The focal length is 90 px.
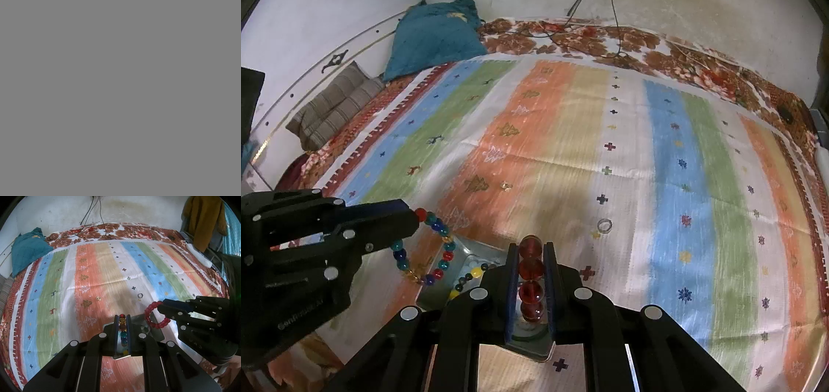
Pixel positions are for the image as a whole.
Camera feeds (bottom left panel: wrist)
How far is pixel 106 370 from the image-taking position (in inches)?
7.43

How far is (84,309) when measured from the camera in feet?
0.957

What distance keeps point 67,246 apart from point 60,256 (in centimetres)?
13.6

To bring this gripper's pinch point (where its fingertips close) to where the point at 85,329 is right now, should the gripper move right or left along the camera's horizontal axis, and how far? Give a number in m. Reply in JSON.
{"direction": "left", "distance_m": 0.110}

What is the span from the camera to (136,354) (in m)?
0.065

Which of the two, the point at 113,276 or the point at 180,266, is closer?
the point at 113,276

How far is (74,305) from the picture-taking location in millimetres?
296

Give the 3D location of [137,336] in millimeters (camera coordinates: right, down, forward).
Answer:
(14, 37, 78)

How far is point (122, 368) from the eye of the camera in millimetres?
199

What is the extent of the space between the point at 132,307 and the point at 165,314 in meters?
0.193

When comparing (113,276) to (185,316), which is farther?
(113,276)

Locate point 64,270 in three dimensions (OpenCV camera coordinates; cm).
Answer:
(-29.6, -12.9, 39.2)

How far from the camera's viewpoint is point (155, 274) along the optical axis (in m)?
0.438

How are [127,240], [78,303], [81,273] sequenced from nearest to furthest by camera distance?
[78,303] < [81,273] < [127,240]

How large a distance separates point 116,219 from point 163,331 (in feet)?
3.443

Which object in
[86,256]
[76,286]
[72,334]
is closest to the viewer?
[72,334]

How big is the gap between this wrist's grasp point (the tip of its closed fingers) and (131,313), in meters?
0.183

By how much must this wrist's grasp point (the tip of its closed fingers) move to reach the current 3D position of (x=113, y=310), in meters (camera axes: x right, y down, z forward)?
(-0.030, 0.016, 0.178)

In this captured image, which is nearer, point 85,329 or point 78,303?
point 85,329

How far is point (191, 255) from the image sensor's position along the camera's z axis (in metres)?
0.746

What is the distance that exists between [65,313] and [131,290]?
0.262 metres

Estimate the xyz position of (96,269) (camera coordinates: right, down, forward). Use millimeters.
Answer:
(-122, -124, 416)

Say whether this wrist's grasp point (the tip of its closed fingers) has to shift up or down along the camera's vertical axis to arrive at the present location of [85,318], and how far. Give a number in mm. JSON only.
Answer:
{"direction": "down", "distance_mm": 39}

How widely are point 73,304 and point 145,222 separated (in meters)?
1.134

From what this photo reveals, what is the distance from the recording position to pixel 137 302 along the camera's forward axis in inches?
13.34

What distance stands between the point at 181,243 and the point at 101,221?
955 millimetres

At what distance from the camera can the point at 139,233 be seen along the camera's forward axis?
760mm
